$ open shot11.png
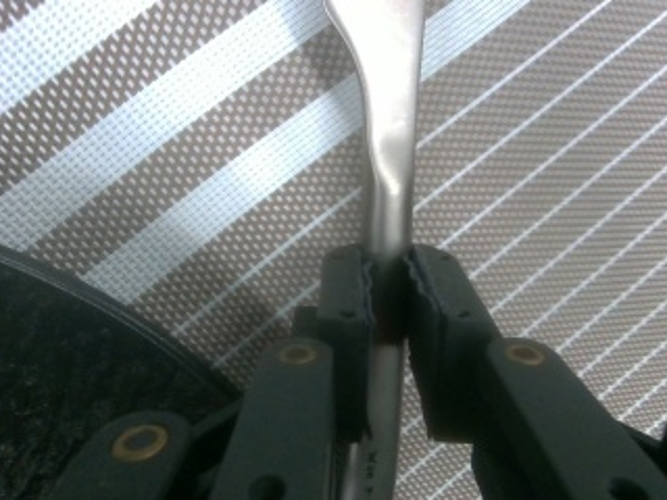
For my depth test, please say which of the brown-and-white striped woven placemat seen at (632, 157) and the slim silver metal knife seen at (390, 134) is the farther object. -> the brown-and-white striped woven placemat
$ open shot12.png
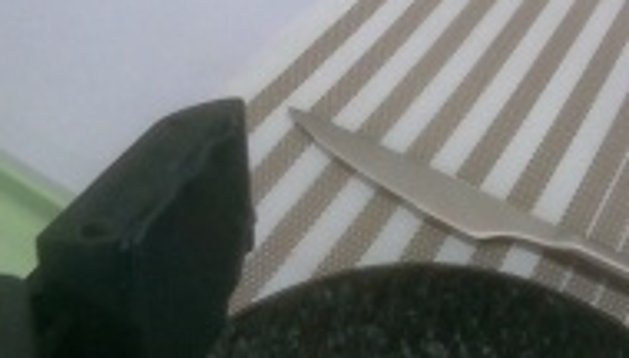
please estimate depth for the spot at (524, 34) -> 33.6 centimeters
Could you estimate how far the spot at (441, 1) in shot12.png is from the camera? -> 35.0 centimeters
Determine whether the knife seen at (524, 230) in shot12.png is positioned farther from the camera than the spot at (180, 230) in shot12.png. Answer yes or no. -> yes
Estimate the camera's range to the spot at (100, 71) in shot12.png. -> 32.3 centimeters
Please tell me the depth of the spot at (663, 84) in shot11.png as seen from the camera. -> 12.4 centimeters
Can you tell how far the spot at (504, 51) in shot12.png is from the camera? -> 33.0 centimeters
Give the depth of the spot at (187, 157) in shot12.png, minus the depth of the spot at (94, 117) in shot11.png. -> -2.8 centimeters
